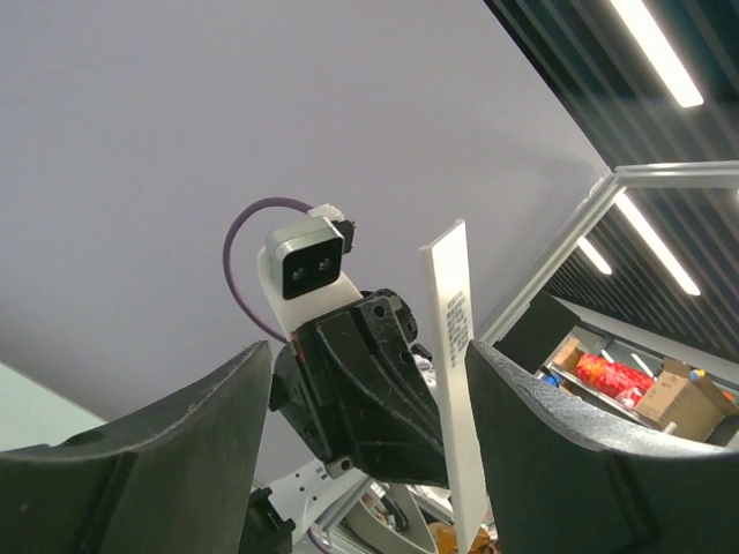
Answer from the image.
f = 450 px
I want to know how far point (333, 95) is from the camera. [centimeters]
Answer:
~72.9 centimeters
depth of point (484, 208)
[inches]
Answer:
~33.6 inches
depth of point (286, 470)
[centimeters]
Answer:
~84.7 centimeters
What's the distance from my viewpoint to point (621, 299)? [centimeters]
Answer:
~458.9 centimeters
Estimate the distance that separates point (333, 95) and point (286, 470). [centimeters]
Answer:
~67.6 centimeters
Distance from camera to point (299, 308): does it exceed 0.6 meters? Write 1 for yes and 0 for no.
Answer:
0
